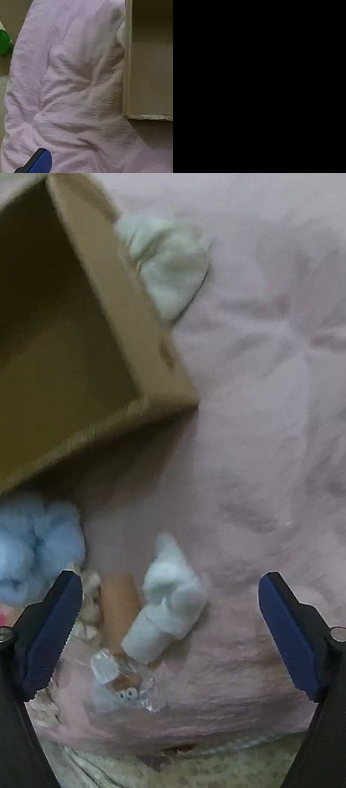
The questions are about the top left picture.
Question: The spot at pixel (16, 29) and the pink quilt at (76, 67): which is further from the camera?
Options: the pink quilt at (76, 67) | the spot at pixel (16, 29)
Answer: the spot at pixel (16, 29)

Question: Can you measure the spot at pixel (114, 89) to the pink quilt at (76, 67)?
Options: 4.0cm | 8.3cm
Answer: 8.3cm

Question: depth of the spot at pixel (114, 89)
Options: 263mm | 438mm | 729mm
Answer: 263mm

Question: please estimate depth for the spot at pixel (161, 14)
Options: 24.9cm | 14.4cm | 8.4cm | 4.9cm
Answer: 24.9cm

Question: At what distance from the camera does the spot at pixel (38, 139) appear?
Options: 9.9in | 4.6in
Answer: 9.9in

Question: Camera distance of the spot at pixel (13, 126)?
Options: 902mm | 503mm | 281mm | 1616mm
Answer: 281mm

